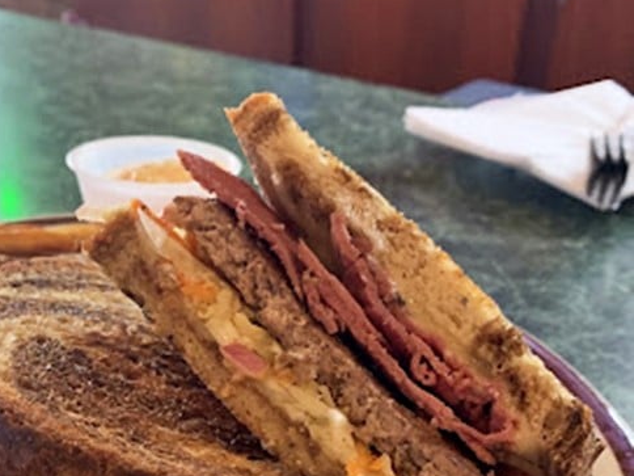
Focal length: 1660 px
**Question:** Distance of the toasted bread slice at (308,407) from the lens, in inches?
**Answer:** ~16.1 inches.

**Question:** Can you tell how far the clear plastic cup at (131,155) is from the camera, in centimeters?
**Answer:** ~64.4 centimeters.

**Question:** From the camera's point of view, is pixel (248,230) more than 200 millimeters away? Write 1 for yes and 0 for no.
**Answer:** 1

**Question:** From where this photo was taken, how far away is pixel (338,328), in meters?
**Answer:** ~0.417 meters.

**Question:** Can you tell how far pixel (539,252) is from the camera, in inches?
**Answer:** ~25.6 inches.

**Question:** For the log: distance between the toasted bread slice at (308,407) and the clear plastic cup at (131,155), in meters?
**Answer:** ~0.262 meters.

